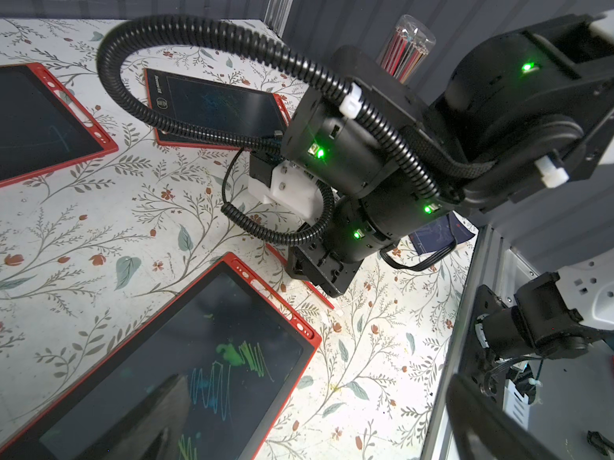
Query: Tell me the horizontal and vertical moves to align the end effector with the tablet at <182, 400>. Roughly is fine.
Result: Left by 5 centimetres / down by 0 centimetres.
